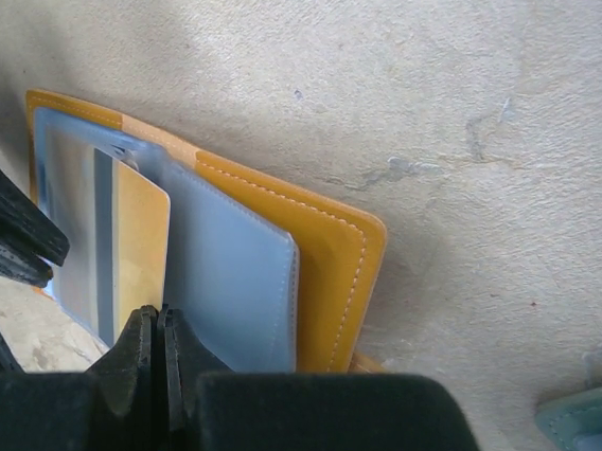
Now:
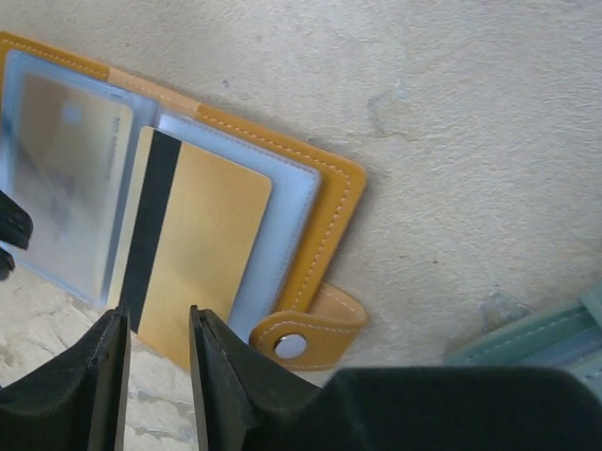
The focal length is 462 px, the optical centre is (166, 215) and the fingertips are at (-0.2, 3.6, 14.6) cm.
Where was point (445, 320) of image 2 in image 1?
[540, 368]
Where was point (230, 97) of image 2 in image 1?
[302, 109]
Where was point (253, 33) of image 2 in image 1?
[335, 39]
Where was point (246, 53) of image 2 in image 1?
[324, 61]
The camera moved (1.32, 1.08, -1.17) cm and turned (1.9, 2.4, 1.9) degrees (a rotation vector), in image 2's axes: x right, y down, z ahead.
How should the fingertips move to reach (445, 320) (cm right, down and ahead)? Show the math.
Match in image 1: (540, 368)
Lens distortion: small
With the camera's turn undone = (540, 368) rotated by (-1.9, -2.4, -1.9) degrees = (518, 368)
Disparity in x = 518 - 445 = 73 px
Pixels from centre = 518 - 166 = 352 px
Depth = (focal length * move right - pixels from centre * move ahead) / disparity = (462 * 1.32 - 352 * (-1.17)) / 73 = (609.84 - (-411.84)) / 73 = 1021.68 / 73 = 14.0 cm
Right of the camera = (x - centre x) * depth / focal length = (445 - 166) * 14.0 / 462 = 8.5 cm
Down from the camera = (y - centre y) * depth / focal length = (320 - 215) * 14.0 / 462 = 3.2 cm
From the fingertips = (right, down, depth) - fingertips = (8.5, 3.2, 14.0) - (-0.2, 3.6, 14.6) = (8.7, -0.4, -0.6) cm
Between the fingers? no
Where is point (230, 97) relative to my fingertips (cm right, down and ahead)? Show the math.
Match in image 1: (302, 109)
Lens distortion: small
With the camera's turn undone = (302, 109) rotated by (-1.9, -2.4, -1.9) degrees = (277, 122)
Disparity in x = 277 - 230 = 47 px
Pixels from centre = 277 - 166 = 111 px
Depth = (focal length * move right - pixels from centre * move ahead) / disparity = (462 * 1.32 - 111 * (-1.17)) / 47 = (609.84 - (-129.87)) / 47 = 739.71 / 47 = 15.7 cm
Right of the camera = (x - centre x) * depth / focal length = (230 - 166) * 15.7 / 462 = 2.2 cm
Down from the camera = (y - centre y) * depth / focal length = (97 - 215) * 15.7 / 462 = -4.0 cm
From the fingertips = (right, down, depth) - fingertips = (2.2, -4.0, 15.7) - (-0.2, 3.6, 14.6) = (2.4, -7.6, 1.1) cm
Between the fingers? no
